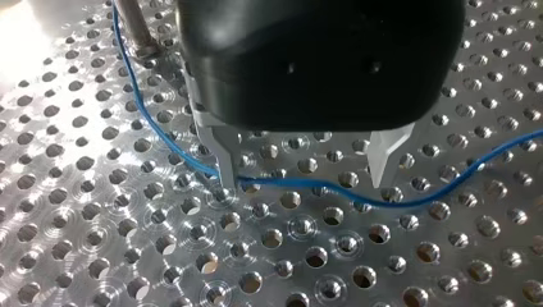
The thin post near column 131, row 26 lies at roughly 214 millimeters from the camera.
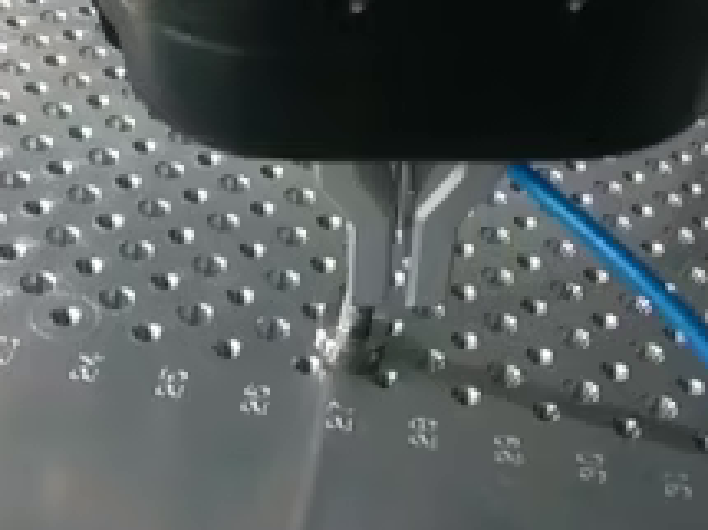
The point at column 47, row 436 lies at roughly 214 millimeters from the camera.
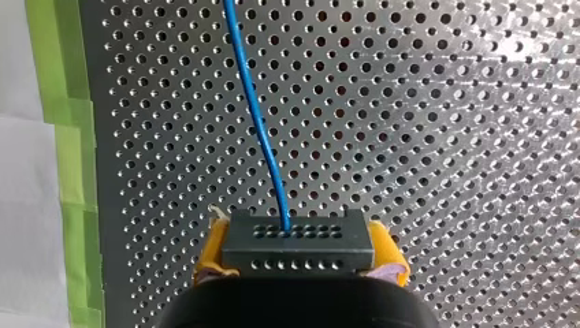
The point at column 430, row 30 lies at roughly 342 millimeters from the camera.
